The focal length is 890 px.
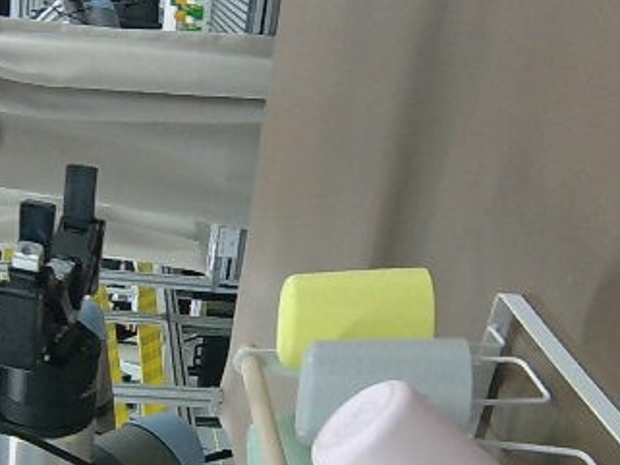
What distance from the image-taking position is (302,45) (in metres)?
1.349

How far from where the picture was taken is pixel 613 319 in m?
0.491

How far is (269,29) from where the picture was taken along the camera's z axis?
215.9 centimetres

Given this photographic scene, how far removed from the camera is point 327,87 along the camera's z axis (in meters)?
1.161

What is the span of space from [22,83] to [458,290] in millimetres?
1609

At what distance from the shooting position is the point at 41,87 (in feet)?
6.721

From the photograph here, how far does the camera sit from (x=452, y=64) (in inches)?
29.72

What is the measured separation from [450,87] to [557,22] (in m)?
0.168

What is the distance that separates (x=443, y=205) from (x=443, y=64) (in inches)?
4.84

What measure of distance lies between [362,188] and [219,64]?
1.165 meters

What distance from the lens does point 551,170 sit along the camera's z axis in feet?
1.884

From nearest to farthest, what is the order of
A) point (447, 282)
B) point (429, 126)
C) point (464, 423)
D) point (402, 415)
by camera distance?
point (402, 415) < point (464, 423) < point (447, 282) < point (429, 126)

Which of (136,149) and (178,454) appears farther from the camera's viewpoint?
(136,149)

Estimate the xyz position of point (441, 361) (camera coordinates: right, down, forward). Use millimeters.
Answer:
(66, 65, 456)

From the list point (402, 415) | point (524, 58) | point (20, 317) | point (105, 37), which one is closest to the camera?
point (402, 415)

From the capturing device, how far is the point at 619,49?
519 mm

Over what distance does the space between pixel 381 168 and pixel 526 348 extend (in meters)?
0.367

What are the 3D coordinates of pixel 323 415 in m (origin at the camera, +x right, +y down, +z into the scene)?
(0.007, 0.093, 0.451)

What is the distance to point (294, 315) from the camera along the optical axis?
0.517 metres

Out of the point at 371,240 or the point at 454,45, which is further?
the point at 371,240

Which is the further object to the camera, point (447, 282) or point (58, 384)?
point (447, 282)

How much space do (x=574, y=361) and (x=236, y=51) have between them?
5.447 feet

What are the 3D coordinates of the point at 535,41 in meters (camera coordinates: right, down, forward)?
(0.146, -0.124, 0.614)
